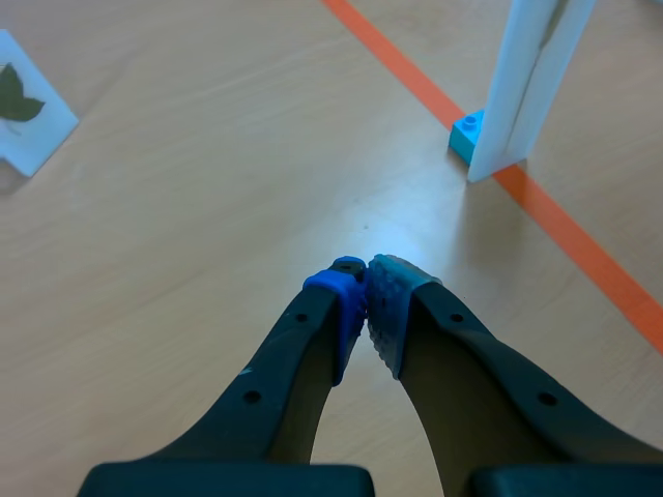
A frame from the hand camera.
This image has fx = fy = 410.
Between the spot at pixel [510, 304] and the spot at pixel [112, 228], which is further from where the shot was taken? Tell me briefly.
The spot at pixel [112, 228], it's more distant.
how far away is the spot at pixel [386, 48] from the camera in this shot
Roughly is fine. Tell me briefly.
Close to 33 cm.
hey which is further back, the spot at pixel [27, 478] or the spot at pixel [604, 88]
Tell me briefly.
The spot at pixel [604, 88] is deeper.
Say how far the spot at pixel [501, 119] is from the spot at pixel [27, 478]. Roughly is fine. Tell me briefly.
Roughly 32 cm in a straight line.
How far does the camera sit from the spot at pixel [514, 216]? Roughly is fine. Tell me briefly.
Close to 25 cm.
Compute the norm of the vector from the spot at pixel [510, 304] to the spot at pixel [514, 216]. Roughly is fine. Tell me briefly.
Approximately 6 cm.
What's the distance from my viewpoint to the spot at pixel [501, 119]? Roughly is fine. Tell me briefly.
About 22 cm.
